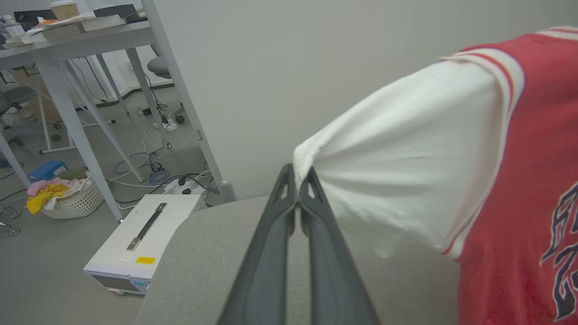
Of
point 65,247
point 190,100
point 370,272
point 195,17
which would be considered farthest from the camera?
point 65,247

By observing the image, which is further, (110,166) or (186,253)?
(110,166)

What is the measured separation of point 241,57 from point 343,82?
0.276 metres

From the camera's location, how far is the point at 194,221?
52.6cm

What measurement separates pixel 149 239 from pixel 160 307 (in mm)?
422

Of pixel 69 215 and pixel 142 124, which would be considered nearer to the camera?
pixel 69 215

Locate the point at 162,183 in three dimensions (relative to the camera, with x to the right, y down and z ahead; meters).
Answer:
(-0.708, 0.162, 1.230)

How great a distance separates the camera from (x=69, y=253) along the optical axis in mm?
909

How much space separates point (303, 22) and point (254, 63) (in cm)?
15.2

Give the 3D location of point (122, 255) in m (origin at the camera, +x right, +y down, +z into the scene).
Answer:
(-0.526, 0.317, 0.676)

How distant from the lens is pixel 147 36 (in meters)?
0.658

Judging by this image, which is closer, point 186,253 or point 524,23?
point 186,253

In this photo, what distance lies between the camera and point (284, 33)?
1.720 feet

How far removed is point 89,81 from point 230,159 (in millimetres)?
2577

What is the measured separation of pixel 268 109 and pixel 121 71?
10.208ft

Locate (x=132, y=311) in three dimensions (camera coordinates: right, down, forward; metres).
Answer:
(-0.518, 0.520, 0.699)

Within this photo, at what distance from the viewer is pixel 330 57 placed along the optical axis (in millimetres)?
561

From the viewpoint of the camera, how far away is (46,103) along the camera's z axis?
176.2 cm

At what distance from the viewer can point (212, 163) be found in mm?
753

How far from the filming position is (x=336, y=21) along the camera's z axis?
0.513 metres

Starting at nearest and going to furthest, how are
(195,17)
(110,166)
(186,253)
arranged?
(186,253) → (195,17) → (110,166)

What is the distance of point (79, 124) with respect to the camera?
31.12 inches

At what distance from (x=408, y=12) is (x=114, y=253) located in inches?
42.49
